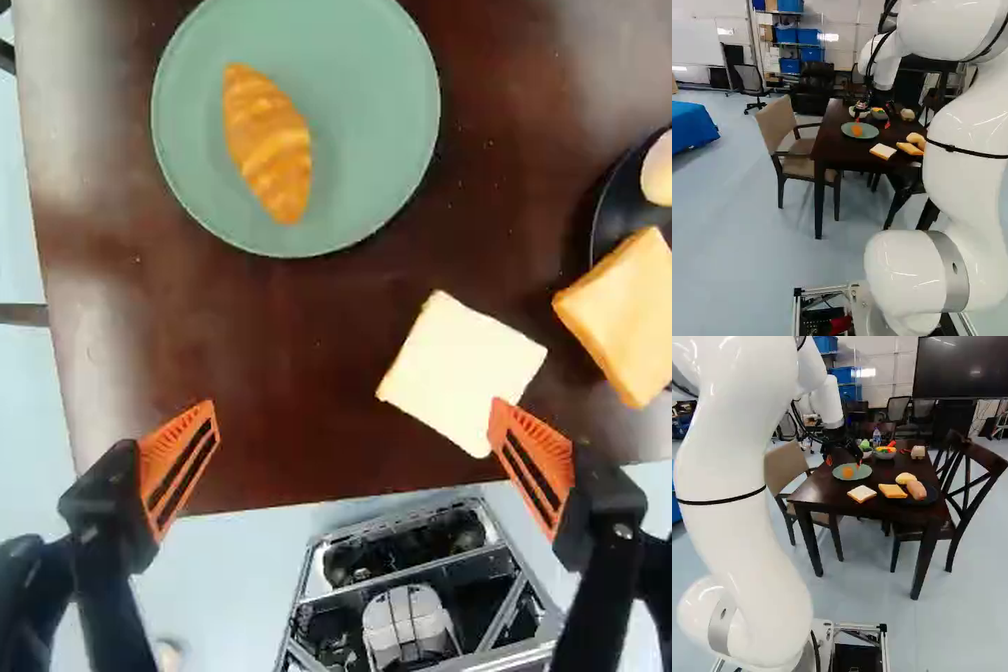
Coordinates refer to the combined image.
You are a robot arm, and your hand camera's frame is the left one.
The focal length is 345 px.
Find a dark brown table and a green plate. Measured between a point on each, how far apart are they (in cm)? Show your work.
Dark brown table: pixel (107, 327), depth ~ 33.2 cm
Green plate: pixel (374, 165), depth ~ 30.4 cm
Offset in the image plane ~ 29.4 cm
Depth offset = 33.2 - 30.4 = 2.8 cm
Total distance = sqrt(offset in the image plane**2 + depth offset**2) = sqrt(29.4**2 + 2.8**2) = 29.5 cm
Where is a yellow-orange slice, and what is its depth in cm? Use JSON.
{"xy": [640, 314], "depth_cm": 27.4}
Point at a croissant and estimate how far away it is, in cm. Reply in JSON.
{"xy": [267, 141], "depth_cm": 27.3}
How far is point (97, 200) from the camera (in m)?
0.326
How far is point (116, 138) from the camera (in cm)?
32.2
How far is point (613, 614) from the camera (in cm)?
8.3
